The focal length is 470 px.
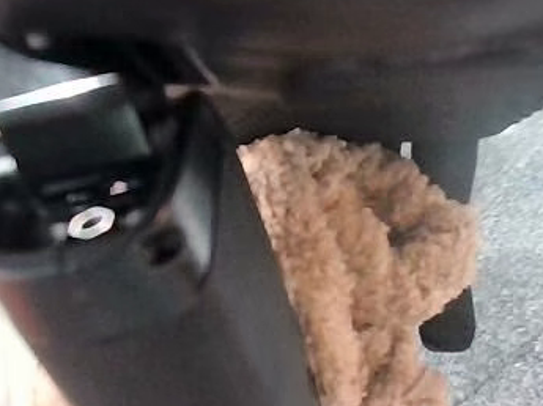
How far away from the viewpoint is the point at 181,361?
0.07 m

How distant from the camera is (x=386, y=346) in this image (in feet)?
0.29

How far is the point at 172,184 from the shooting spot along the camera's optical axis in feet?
0.20

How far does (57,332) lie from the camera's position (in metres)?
0.06

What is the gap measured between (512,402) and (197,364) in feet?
1.87

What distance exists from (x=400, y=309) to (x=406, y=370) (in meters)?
0.01

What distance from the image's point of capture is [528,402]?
49.8 centimetres

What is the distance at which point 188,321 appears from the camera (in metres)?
0.06

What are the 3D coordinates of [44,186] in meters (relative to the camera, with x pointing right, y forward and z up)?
(-0.029, 0.067, 0.002)

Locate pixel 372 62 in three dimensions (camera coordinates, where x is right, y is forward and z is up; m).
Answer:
(0.012, 0.059, 0.017)

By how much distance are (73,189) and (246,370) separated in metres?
0.04

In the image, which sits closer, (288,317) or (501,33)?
(501,33)

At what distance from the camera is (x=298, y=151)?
8.7cm

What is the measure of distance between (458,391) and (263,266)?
568 millimetres

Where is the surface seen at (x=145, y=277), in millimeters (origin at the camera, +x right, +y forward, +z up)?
(-15, 59, -9)

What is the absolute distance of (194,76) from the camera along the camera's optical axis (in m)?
0.07

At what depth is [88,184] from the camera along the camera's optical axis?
0.07 metres

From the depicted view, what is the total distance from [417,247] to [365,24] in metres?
0.05

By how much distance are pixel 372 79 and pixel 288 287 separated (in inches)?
1.53

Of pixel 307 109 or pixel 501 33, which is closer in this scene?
pixel 501 33

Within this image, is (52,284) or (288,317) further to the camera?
(288,317)
